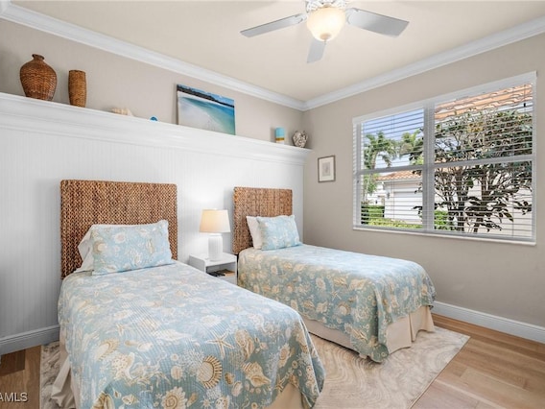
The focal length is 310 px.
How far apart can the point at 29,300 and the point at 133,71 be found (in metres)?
2.25

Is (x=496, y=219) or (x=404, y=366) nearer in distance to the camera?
(x=404, y=366)

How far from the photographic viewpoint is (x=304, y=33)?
275cm

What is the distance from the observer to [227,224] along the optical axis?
3283 millimetres

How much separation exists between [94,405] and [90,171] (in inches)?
86.3

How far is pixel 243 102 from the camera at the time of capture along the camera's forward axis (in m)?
3.97

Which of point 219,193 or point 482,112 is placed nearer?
point 482,112

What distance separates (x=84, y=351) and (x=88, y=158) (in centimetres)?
193

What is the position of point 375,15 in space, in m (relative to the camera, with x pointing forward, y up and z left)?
(1.96, 1.19, -0.65)

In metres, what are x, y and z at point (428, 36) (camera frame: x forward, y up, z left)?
(2.79, 1.51, -1.40)

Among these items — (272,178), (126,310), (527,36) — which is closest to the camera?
(126,310)

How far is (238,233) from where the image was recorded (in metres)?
3.77

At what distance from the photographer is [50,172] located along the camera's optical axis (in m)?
2.54

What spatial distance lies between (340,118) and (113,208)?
9.78 ft

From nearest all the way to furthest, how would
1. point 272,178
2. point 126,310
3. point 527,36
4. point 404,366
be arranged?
1. point 126,310
2. point 404,366
3. point 527,36
4. point 272,178

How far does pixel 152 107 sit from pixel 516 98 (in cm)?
346

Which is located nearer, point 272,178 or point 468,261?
point 468,261

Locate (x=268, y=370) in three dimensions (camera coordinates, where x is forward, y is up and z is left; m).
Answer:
(1.51, -0.81, 0.02)

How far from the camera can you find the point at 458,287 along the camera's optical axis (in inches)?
123

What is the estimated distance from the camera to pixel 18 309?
2.42m

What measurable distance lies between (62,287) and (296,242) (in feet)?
7.81

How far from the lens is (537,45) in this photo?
265 cm

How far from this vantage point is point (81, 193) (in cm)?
263
